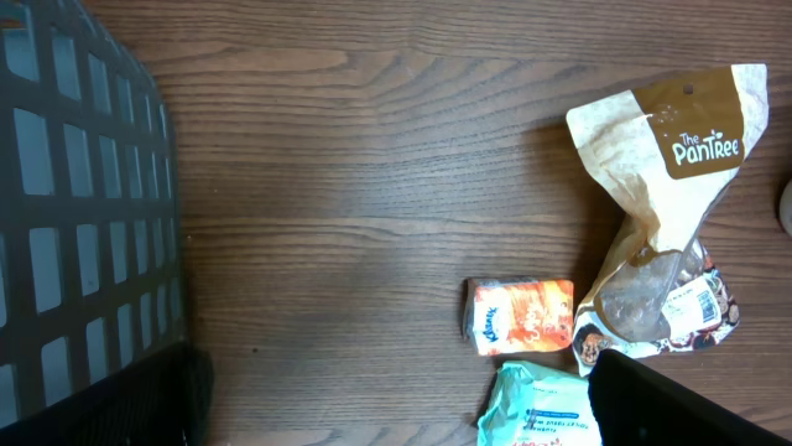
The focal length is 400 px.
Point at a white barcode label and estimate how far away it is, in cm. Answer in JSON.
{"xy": [691, 311], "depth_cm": 30.3}
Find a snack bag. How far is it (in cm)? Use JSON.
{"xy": [517, 309], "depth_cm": 29.0}
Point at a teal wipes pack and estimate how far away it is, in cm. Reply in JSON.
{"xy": [537, 415], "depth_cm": 29.4}
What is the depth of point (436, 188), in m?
0.307
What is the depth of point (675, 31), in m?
0.322
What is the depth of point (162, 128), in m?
0.253
